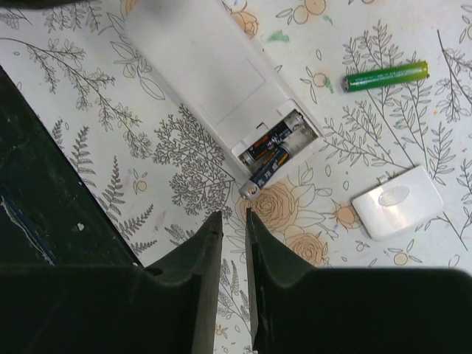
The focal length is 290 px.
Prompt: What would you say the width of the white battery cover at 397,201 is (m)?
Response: 0.048 meters

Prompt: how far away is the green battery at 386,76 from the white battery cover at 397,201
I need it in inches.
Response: 3.0 inches

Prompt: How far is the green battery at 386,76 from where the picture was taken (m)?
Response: 0.163 meters

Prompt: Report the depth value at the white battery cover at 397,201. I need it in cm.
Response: 18.2 centimeters

